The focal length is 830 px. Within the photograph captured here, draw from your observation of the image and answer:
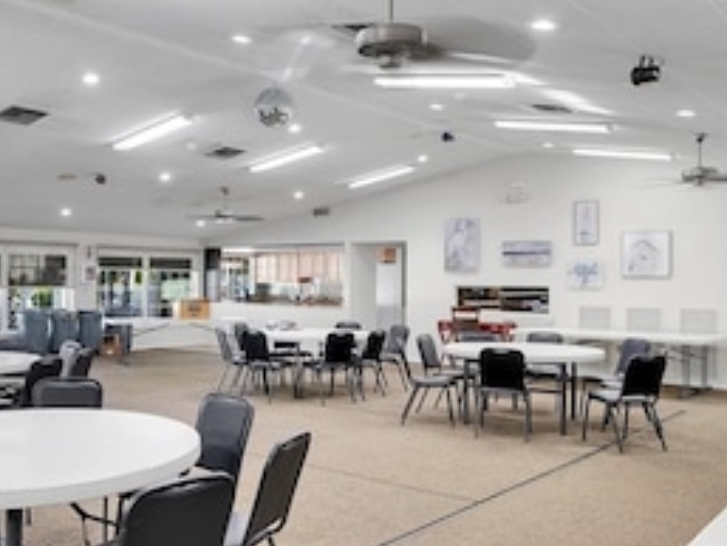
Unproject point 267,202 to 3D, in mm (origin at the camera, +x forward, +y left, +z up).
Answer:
(14551, 1750, 1246)

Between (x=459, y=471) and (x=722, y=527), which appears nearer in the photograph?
(x=722, y=527)

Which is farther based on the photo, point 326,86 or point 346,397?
point 346,397

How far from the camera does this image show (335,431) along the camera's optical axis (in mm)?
7729

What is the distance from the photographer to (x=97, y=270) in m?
15.1

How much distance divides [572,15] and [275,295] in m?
12.1

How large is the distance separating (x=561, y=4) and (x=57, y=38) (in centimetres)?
366

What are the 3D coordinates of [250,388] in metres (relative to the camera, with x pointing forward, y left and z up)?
(10.82, 1.53, -1.53)

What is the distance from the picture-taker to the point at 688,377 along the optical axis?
11.9 meters

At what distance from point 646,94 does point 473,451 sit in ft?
10.3

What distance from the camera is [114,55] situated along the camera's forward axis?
21.6 feet

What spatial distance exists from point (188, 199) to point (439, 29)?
8.92m

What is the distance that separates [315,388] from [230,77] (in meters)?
4.66

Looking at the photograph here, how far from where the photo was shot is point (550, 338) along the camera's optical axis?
1020 centimetres

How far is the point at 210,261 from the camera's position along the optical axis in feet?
57.1

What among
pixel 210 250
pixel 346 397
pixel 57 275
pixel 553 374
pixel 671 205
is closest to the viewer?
pixel 553 374

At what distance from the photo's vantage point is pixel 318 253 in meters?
15.8

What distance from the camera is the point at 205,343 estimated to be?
16.7 metres

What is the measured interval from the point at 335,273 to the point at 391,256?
1.09m

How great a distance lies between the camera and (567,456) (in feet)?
22.5

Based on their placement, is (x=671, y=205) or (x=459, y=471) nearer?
(x=459, y=471)

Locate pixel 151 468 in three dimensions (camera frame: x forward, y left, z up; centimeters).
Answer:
(264, 70, -64)

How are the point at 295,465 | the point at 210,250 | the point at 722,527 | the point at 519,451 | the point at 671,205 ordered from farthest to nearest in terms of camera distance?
1. the point at 210,250
2. the point at 671,205
3. the point at 519,451
4. the point at 295,465
5. the point at 722,527
